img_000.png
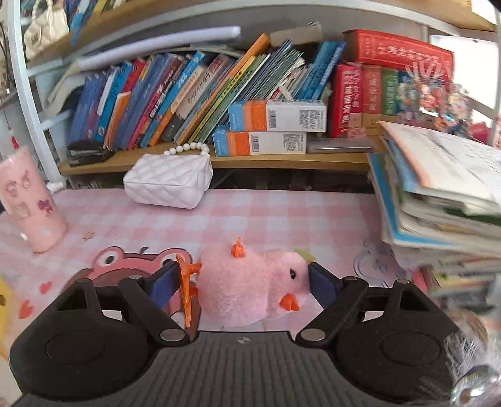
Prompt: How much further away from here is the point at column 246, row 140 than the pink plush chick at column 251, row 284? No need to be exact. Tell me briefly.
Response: Looks like 254 mm.

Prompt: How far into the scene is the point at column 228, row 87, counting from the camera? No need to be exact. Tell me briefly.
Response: 367 mm from the camera.

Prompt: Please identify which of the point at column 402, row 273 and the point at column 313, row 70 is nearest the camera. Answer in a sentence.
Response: That's the point at column 402, row 273.

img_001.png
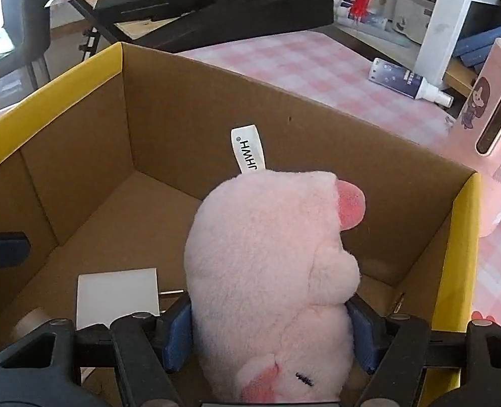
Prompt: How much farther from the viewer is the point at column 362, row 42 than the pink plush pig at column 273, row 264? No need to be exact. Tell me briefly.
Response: Close to 467 mm.

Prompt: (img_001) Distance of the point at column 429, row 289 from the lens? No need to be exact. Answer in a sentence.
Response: Its depth is about 166 mm.

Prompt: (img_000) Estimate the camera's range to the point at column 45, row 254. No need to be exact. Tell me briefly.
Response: Approximately 274 mm.

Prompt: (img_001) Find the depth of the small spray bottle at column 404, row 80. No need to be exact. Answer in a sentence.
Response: The small spray bottle at column 404, row 80 sits about 442 mm away.

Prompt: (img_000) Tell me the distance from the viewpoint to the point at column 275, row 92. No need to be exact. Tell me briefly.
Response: Close to 367 mm.

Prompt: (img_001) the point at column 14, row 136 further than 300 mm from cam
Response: Nope.

